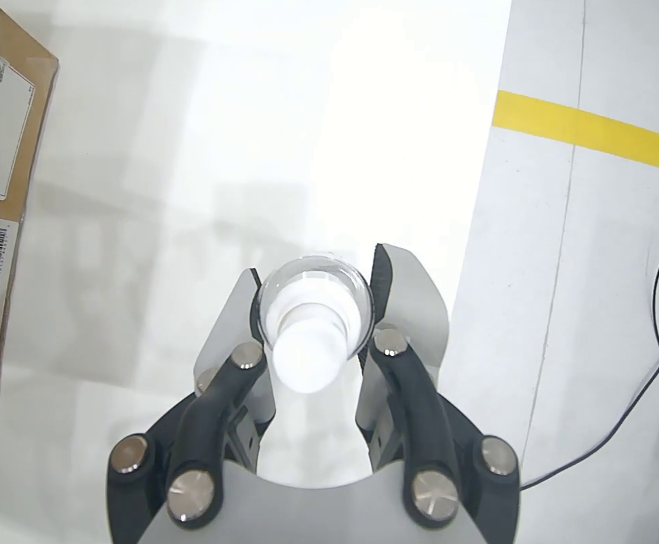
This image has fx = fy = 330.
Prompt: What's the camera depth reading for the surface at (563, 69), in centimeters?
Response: 83.0 cm

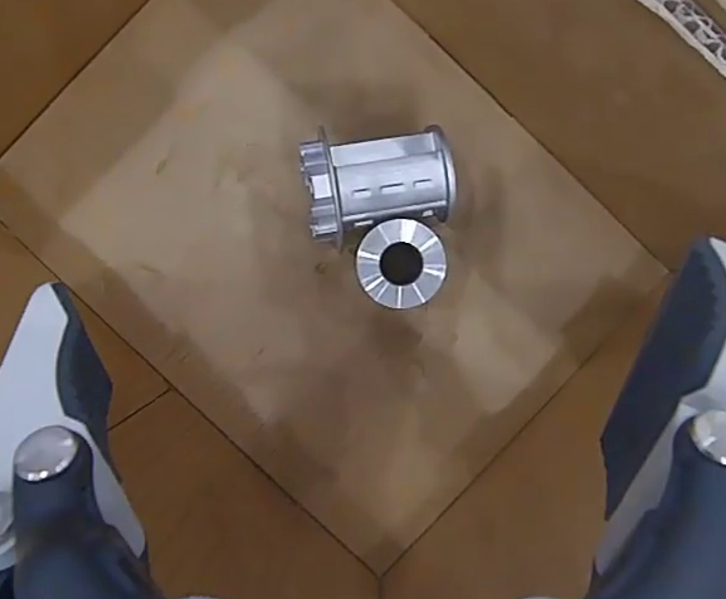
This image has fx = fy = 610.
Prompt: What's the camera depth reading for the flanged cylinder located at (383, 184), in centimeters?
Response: 25.9 cm

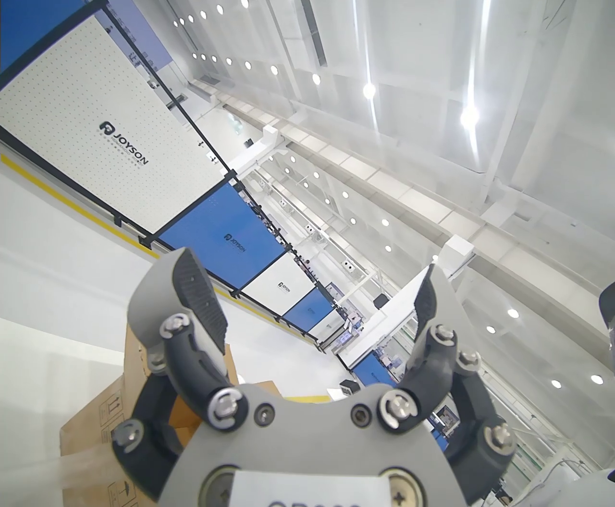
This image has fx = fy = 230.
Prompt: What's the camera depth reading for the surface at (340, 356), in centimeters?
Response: 741.2 cm

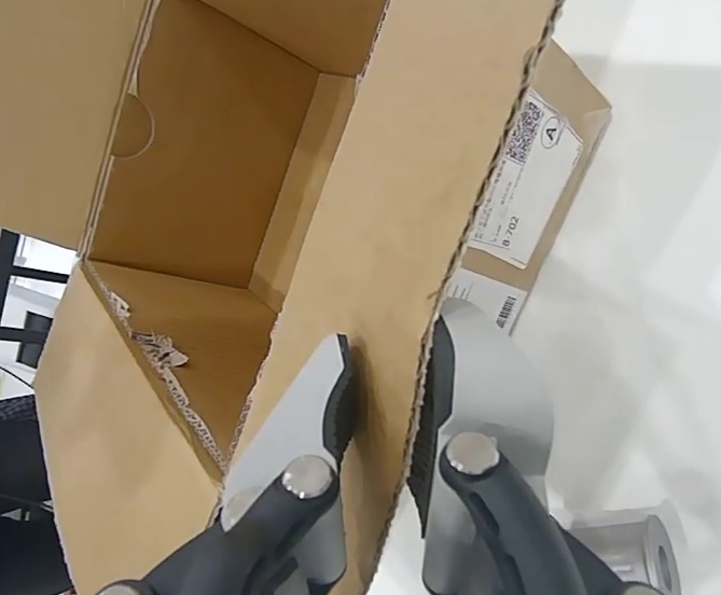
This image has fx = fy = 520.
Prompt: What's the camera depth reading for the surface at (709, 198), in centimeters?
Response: 23.9 cm

